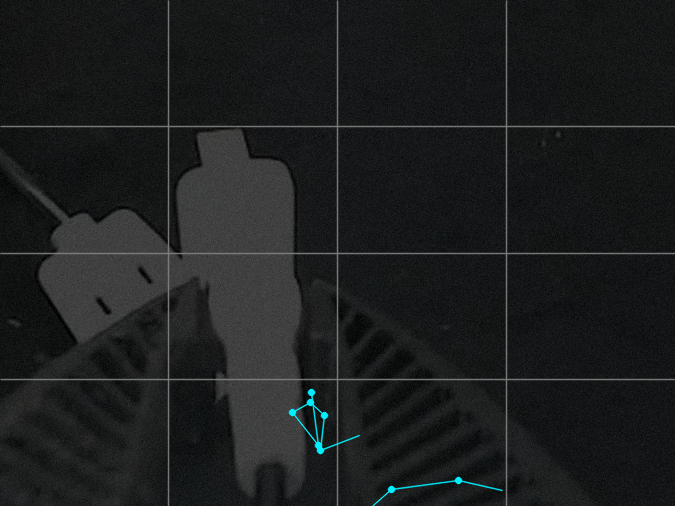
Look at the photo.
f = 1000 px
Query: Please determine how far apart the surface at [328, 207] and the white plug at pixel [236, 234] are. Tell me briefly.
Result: Estimated: 5.1 inches.
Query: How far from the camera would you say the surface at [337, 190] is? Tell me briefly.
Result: I'd estimate 10.2 inches.
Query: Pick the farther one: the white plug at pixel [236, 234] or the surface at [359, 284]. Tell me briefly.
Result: The surface at [359, 284] is the more distant one.
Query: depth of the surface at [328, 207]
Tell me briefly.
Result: I'd estimate 10.2 inches.
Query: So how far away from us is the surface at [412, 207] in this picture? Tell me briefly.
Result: It's roughly 10.3 inches from the lens.
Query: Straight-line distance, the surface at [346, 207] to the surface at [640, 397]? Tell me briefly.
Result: Roughly 3.4 inches in a straight line.
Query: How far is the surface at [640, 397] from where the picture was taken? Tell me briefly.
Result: The depth is 10.0 inches.
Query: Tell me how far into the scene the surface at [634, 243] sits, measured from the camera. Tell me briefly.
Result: Close to 10.4 inches.
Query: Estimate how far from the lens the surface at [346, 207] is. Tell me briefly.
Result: Roughly 10.2 inches from the viewpoint.
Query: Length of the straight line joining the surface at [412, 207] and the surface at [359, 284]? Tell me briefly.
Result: Around 1.0 inches.
